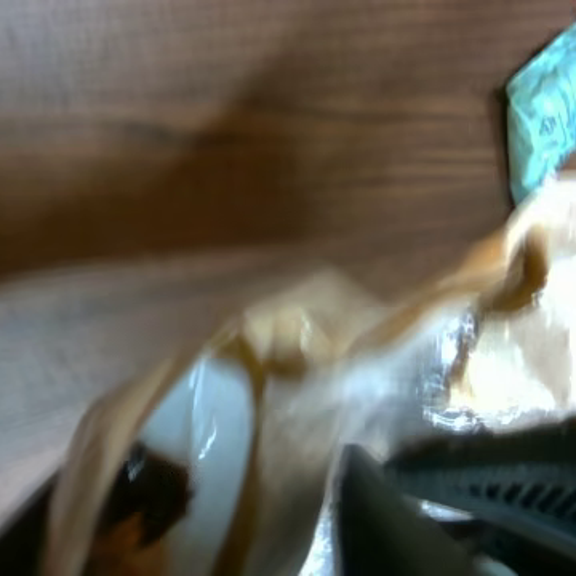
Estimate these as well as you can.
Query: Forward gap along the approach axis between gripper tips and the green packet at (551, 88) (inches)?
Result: 8.5 inches
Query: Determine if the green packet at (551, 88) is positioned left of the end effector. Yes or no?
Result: no
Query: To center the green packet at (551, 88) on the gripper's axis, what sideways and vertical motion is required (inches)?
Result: right: 6.9 inches; up: 1.9 inches
